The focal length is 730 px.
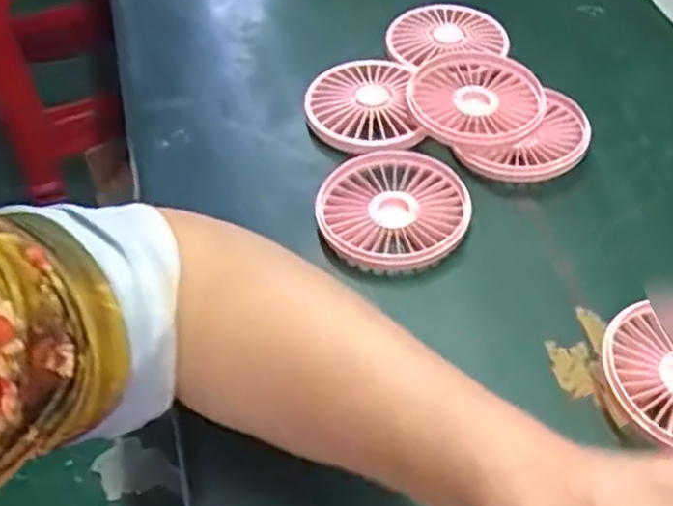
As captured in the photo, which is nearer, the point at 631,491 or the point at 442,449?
the point at 631,491

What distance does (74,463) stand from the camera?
1072 mm

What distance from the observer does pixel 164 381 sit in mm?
298

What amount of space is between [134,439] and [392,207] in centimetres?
79.9

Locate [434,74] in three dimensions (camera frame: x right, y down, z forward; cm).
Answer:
(6.8, -12.1, 50.3)

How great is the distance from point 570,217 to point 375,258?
127 mm

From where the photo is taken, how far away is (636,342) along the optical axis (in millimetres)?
352

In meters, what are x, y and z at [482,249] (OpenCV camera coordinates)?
(0.085, -0.002, 0.417)

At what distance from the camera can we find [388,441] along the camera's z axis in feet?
0.80

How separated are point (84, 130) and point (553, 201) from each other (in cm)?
112.3

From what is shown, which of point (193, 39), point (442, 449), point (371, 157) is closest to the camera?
point (442, 449)

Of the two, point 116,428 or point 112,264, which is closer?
point 112,264

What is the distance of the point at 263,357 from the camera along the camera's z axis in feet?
0.91

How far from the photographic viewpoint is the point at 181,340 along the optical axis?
290 mm

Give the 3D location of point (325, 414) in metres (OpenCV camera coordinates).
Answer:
(-0.004, 0.059, 0.266)

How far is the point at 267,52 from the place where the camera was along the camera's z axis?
0.59 metres

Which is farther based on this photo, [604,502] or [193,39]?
[193,39]

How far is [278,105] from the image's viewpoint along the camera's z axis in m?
0.57

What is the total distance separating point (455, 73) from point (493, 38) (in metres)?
0.06

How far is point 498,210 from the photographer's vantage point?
43.4 cm

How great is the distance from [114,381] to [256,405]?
0.180 feet

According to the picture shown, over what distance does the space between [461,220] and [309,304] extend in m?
0.18

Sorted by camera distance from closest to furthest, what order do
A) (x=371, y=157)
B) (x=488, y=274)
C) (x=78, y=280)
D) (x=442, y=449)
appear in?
(x=442, y=449)
(x=78, y=280)
(x=488, y=274)
(x=371, y=157)
